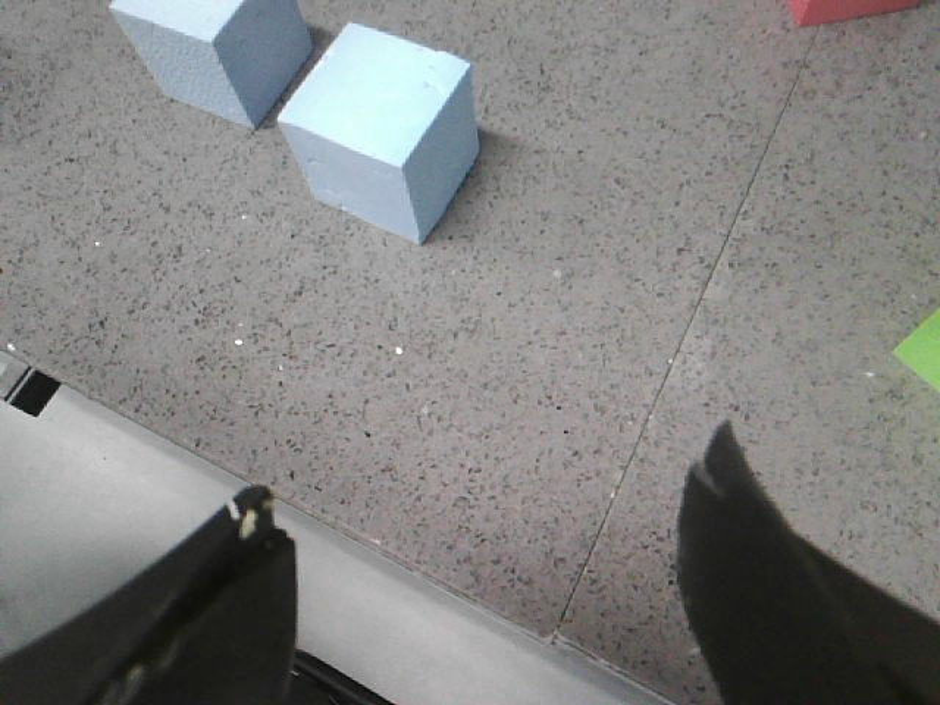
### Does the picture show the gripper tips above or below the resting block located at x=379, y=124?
below

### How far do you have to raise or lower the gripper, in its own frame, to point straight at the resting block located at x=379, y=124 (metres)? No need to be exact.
up by 0.05 metres

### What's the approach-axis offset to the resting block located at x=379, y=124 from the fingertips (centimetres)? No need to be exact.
21 centimetres

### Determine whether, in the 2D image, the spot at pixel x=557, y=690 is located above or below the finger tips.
below

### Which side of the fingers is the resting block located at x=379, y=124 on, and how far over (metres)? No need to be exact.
left by 0.04 metres

